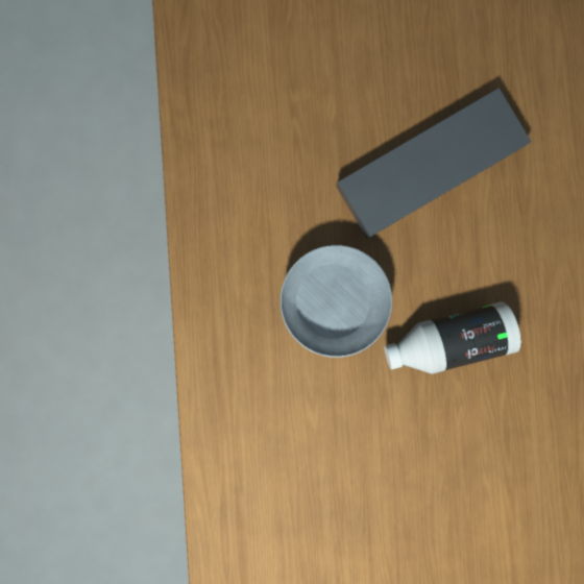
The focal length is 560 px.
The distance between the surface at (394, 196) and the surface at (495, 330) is 20.2 cm.
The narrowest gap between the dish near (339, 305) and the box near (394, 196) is 2.7 cm.
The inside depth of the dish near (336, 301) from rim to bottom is 5.1 cm.
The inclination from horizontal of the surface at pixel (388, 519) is 0°.
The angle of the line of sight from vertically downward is 1°.
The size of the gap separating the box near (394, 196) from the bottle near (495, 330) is 12.3 cm.
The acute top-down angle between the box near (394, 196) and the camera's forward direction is 59°.
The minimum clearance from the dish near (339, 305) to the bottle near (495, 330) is 1.7 cm.
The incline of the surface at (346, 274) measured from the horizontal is 1°.
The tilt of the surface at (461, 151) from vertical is 90°.
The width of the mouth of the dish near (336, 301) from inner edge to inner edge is 13.2 cm.
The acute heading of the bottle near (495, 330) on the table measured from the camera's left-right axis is 14°.
